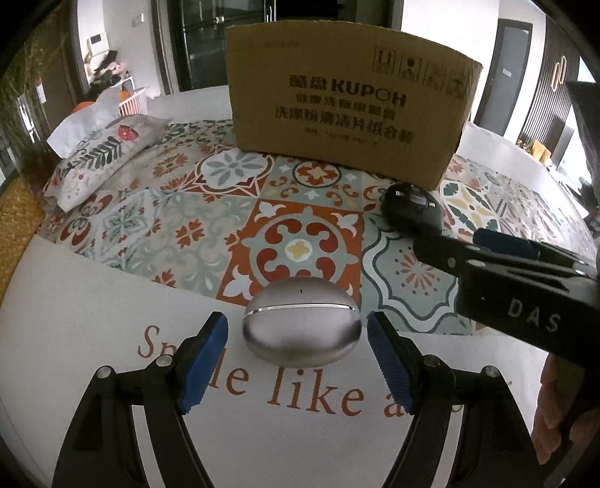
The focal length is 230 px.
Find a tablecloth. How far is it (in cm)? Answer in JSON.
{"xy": [180, 233], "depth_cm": 17.7}
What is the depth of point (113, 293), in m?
0.142
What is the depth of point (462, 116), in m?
0.133
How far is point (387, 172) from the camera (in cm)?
21.3
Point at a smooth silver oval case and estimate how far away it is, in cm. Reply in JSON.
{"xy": [302, 330], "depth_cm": 10.5}
